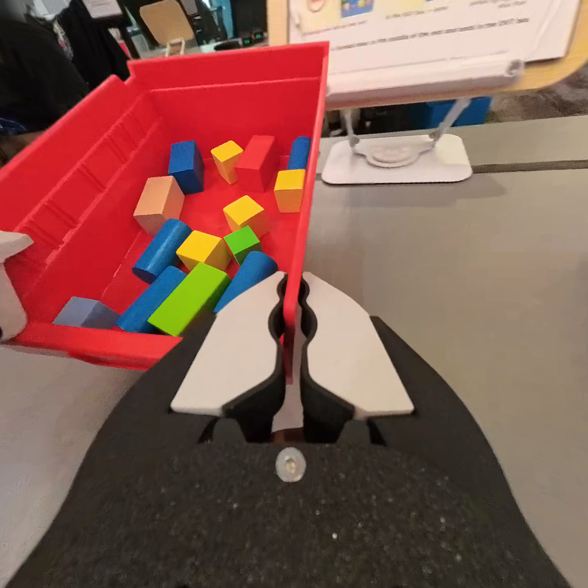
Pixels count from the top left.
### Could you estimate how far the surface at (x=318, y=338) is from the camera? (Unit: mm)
The camera is 85 millimeters from the surface at (x=318, y=338).

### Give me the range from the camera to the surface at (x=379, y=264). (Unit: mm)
Somewhere near 289 millimeters.

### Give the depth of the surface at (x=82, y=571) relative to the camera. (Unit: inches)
Maybe 1.5 inches.

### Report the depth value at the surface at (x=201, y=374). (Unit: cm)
It's 7.2 centimeters away.

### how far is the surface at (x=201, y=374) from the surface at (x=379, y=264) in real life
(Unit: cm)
I'd say 25.8 centimeters.

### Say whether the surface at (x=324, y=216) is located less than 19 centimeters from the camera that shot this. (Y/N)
N

